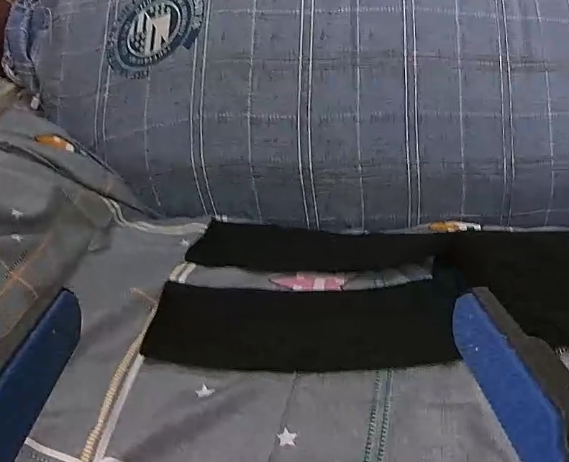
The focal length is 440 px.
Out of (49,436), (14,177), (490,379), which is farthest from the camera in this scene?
(14,177)

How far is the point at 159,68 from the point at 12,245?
345 millimetres

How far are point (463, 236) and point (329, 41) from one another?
0.33 m

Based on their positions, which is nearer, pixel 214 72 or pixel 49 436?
pixel 49 436

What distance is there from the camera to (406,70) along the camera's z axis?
60.2cm

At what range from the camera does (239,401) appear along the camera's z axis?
36.5 cm

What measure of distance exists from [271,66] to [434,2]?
27.3 cm

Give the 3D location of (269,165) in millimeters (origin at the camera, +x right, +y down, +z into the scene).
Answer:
(-22, -95, 639)

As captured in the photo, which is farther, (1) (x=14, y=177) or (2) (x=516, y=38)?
(2) (x=516, y=38)

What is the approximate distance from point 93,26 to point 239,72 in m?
0.26

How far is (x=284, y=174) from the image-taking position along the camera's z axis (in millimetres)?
643

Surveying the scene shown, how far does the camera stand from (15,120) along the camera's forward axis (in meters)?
0.59

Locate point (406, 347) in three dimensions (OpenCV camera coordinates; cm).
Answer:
(11.6, 11.3, 40.3)

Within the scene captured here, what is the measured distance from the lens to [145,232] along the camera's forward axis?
0.61 meters

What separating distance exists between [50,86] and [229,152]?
33.0 centimetres

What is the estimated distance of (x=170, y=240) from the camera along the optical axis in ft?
1.97

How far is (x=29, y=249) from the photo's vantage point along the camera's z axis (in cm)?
45.7

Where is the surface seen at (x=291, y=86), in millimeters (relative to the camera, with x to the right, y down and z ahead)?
(11, -207, 615)

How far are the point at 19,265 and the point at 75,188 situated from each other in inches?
5.85

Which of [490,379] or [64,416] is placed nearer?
[490,379]

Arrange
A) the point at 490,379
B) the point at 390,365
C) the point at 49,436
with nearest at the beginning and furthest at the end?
the point at 490,379 < the point at 49,436 < the point at 390,365

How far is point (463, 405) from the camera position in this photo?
350 millimetres

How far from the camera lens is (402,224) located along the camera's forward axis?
2.170 feet
